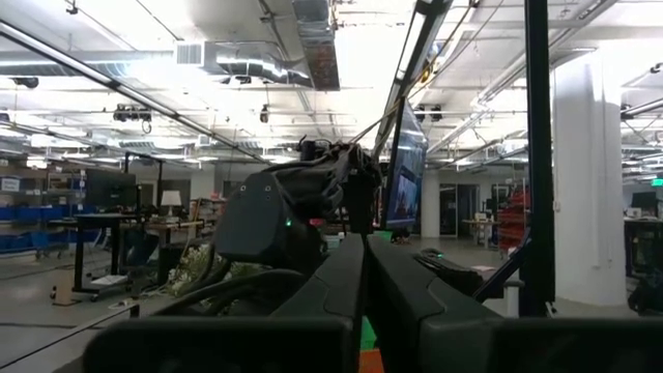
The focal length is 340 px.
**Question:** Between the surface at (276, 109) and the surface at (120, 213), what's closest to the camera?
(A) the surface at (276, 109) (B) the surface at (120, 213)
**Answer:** (B) the surface at (120, 213)

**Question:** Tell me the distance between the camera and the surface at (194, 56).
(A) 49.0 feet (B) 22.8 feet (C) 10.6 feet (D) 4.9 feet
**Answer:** (C) 10.6 feet

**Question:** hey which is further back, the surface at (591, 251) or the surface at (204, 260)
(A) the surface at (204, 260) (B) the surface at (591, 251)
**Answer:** (B) the surface at (591, 251)

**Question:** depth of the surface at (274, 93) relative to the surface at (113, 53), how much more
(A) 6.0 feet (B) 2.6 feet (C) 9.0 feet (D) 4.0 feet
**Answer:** (D) 4.0 feet

